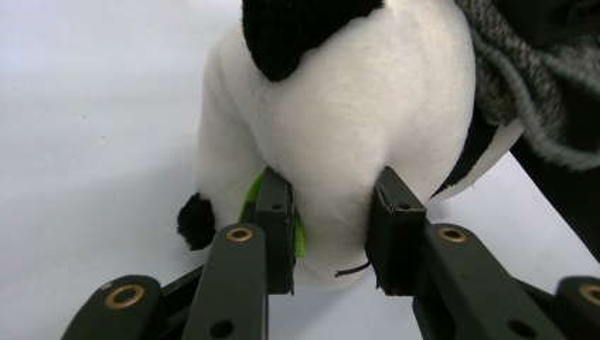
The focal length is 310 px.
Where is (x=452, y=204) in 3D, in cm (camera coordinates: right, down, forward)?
(16.0, 3.6, 32.2)

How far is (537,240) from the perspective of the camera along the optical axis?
1.270 feet

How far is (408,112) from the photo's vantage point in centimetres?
10.2

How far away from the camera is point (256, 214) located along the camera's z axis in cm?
7.6

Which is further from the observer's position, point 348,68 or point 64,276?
point 64,276

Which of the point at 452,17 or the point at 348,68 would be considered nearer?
the point at 348,68

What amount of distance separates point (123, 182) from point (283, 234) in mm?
122

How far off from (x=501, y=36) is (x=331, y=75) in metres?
0.090

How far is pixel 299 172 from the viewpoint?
0.289ft

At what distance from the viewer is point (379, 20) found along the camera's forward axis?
3.91 inches

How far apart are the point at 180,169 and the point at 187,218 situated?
2.08 inches

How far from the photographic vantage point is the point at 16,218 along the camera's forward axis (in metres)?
0.130

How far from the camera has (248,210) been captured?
9.0 centimetres

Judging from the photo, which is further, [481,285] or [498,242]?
[498,242]

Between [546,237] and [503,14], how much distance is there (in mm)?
396

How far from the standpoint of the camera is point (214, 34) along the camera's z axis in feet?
0.847

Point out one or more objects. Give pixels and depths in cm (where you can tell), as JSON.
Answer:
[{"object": "green tag", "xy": [252, 197]}, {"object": "panda", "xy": [340, 106], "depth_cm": 9.8}]

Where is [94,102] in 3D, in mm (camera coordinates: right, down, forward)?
(-117, -38, 173)
